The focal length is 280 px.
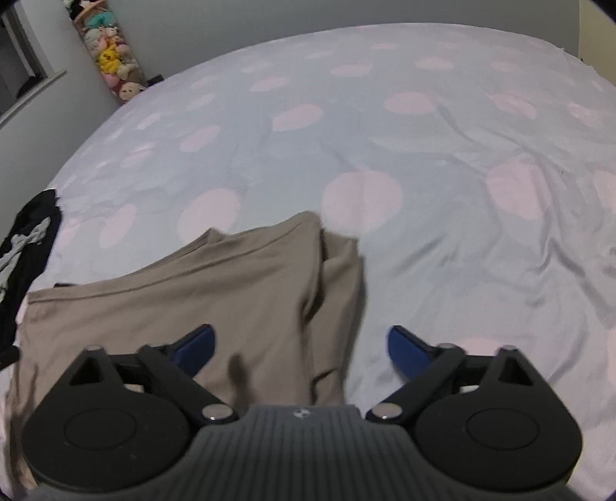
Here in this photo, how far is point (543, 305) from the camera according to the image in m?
0.134

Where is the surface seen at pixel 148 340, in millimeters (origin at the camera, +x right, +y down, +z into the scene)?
(-117, 65, 189)

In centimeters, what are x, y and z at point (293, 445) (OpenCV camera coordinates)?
(-0.1, 3.6, 4.5)

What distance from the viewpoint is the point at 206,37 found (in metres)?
1.283

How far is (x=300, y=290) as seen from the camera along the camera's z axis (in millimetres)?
177

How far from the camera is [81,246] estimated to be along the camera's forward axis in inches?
12.22

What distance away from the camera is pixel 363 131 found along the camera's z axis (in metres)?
0.285

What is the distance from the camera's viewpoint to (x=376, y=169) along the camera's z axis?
244 millimetres

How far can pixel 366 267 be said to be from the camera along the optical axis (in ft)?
0.623

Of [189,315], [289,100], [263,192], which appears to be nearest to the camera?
[189,315]

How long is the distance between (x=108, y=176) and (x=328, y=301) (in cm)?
47.4

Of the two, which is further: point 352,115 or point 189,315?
point 352,115

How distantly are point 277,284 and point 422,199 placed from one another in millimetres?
131

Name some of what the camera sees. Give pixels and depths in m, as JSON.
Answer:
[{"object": "tan garment", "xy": [200, 293], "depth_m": 0.203}]

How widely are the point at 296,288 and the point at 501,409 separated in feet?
0.468

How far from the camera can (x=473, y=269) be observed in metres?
0.166

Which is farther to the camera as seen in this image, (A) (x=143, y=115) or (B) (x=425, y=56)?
(A) (x=143, y=115)

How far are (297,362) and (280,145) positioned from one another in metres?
0.242
